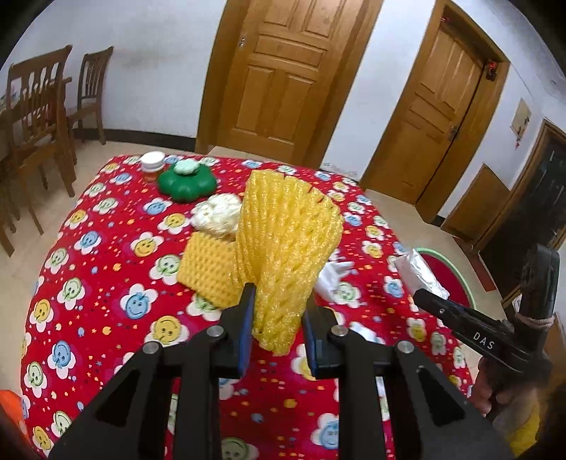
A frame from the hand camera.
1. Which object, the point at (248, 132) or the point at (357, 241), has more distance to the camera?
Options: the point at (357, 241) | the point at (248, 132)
the point at (248, 132)
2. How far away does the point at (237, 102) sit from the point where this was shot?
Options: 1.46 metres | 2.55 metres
1.46 metres
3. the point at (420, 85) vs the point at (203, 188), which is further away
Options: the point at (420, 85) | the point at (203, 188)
the point at (420, 85)
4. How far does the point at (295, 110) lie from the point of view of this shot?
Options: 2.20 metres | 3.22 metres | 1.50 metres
1.50 metres
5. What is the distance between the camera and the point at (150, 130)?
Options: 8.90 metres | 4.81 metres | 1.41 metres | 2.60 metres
1.41 metres
